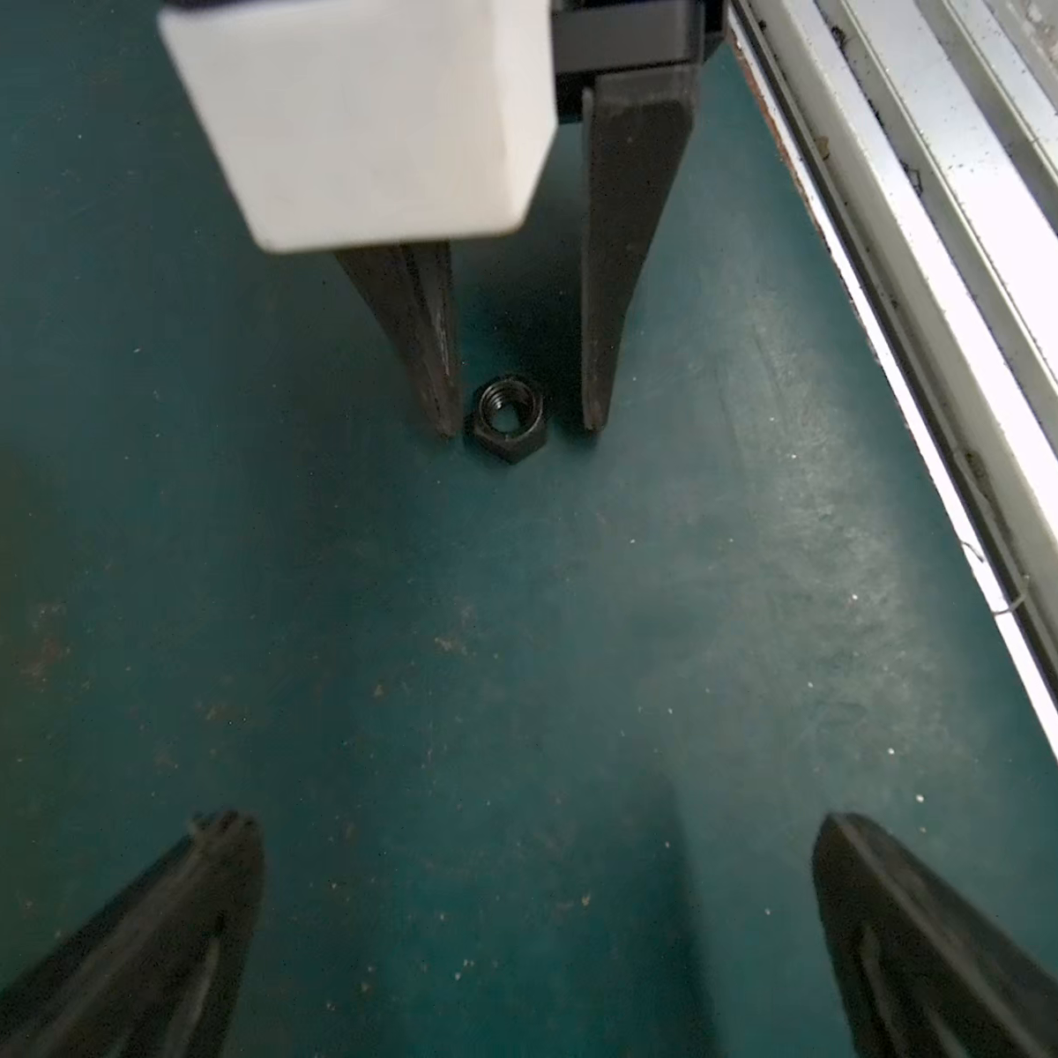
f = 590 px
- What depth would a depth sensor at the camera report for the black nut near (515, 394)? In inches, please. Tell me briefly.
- Depth: 6.9 inches.
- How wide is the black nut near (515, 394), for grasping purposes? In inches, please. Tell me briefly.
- 0.9 inches, roughly.
